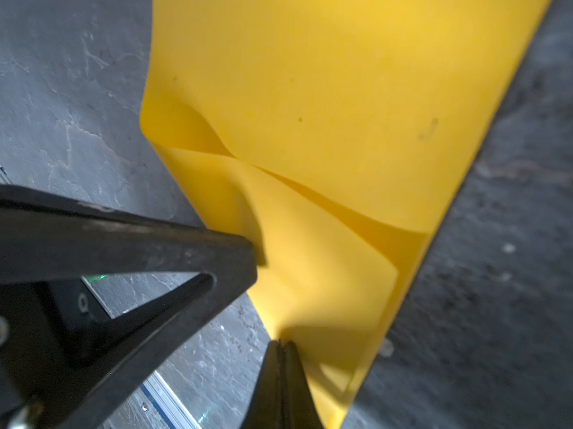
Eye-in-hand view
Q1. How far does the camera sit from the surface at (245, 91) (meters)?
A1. approximately 0.069 meters

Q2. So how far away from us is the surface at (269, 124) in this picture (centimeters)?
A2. approximately 6.8 centimeters

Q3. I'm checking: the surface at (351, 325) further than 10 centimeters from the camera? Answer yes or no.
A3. no

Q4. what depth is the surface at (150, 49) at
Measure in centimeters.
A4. approximately 8.7 centimeters

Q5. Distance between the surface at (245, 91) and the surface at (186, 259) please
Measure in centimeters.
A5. approximately 4.9 centimeters

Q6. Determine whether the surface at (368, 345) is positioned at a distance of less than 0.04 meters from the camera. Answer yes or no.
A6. no

